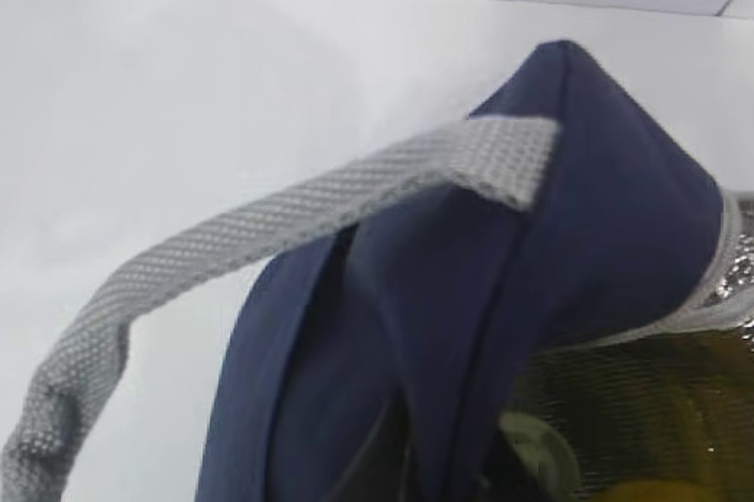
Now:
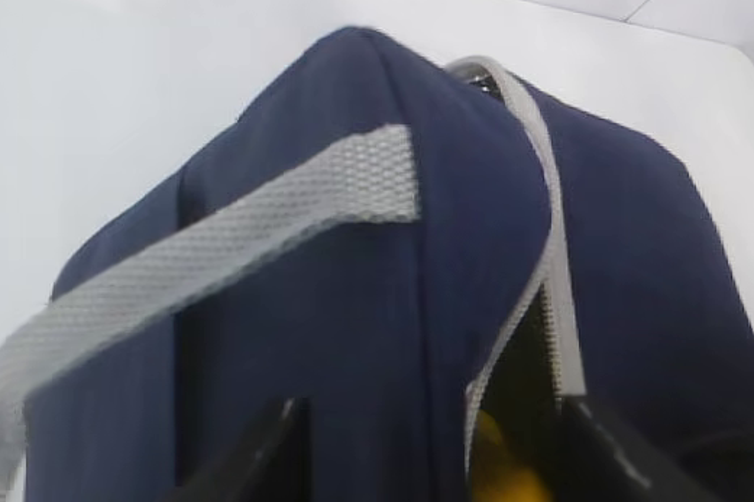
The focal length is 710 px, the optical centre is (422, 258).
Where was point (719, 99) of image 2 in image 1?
out of view
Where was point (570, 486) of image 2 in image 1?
on the gripper
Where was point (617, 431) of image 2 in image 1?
on the gripper
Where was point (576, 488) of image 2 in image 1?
on the gripper
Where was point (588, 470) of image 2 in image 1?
on the gripper
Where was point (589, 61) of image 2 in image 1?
out of view
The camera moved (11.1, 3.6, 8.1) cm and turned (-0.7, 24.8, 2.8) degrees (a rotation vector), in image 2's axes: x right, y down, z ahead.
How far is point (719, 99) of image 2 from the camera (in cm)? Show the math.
Same point in image 1: out of view, so can't triangulate
Estimated depth ≈ 73.7 cm
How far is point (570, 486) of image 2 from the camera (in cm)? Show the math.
Same point in image 1: it moves with the camera, so can't triangulate
Estimated depth ≈ 11.1 cm
